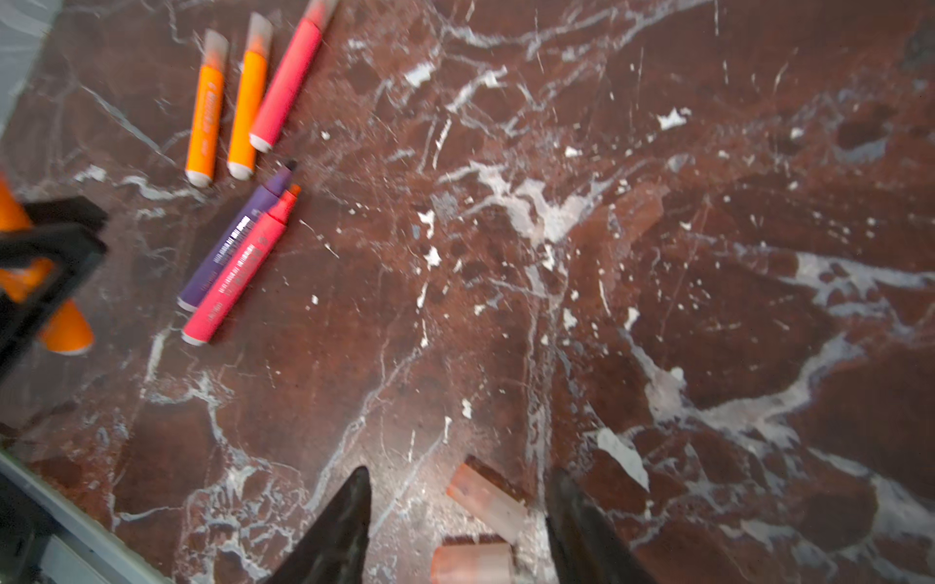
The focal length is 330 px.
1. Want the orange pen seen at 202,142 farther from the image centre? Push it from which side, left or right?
Right
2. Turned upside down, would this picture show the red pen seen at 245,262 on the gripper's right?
Yes
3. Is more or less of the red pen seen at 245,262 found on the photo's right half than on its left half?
Less
